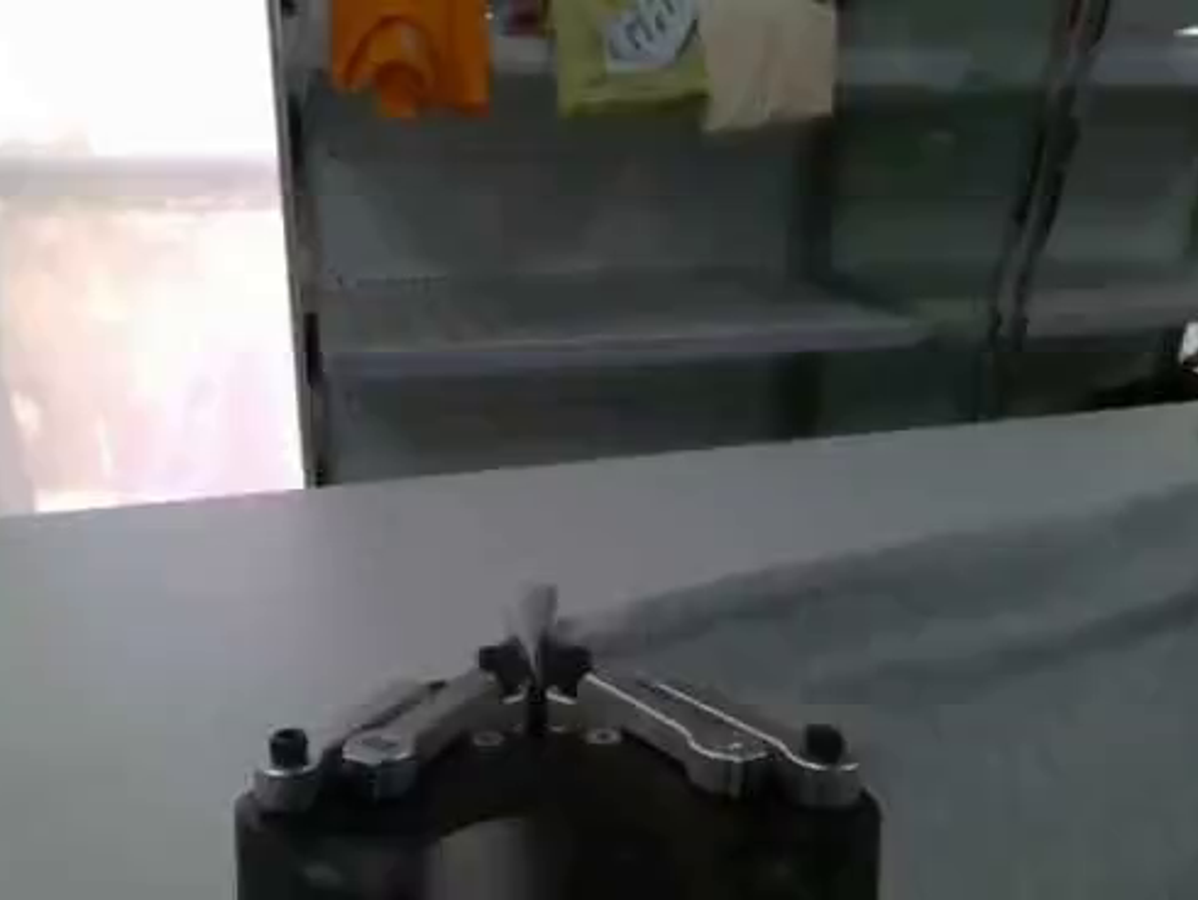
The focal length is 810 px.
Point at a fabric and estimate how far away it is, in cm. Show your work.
Location: (411, 45)
Edges: (331, 58), (487, 58)
Size in pixels = 487 - 331 = 156 px
Actual size ≈ 17.8 cm
Distance = focal length * actual size / size in pixels = 810 * 17.8 / 156 = 92.4 cm
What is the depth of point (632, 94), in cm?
97.2
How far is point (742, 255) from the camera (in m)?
1.516
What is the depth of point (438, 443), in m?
1.475
